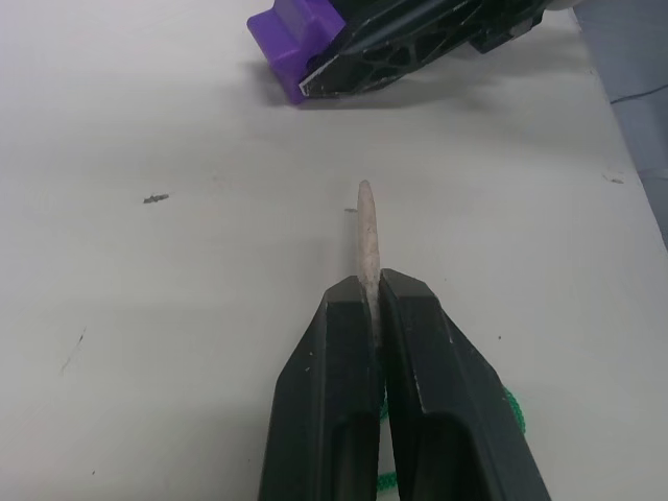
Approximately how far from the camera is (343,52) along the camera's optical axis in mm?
127

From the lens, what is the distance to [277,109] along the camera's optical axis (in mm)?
151

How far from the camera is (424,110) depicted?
15.4 centimetres

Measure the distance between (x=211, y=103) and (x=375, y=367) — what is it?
0.12 meters

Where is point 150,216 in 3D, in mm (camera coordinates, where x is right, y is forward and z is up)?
(-55, 123, 10)

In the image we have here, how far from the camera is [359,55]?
128mm

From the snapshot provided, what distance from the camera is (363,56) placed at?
129 millimetres

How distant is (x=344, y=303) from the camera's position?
7.7cm

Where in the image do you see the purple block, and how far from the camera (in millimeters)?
(293, 43), 134 millimeters

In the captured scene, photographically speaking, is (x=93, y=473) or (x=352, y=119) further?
(x=352, y=119)

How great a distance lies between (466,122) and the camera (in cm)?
15.3

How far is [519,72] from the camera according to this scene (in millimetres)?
170

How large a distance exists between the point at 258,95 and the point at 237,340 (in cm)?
9.6

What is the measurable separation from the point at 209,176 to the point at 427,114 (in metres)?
0.08

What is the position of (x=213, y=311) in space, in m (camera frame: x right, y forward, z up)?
(-0.032, 0.108, -0.016)

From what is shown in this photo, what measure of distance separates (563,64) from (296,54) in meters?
0.12
